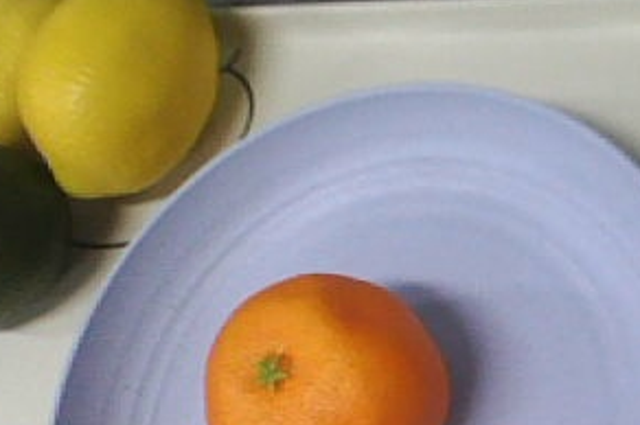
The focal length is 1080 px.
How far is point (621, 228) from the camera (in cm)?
33.4
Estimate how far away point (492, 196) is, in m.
0.37
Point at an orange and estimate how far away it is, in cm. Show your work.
Location: (327, 388)
Opposite edges: (207, 394), (450, 394)
Size in pixels = 450 - 207 = 243 px
Actual size: about 7.0 cm
Distance = focal length * actual size / size in pixels = 1080 * 7.0 / 243 = 31.1 cm
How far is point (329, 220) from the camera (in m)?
0.39
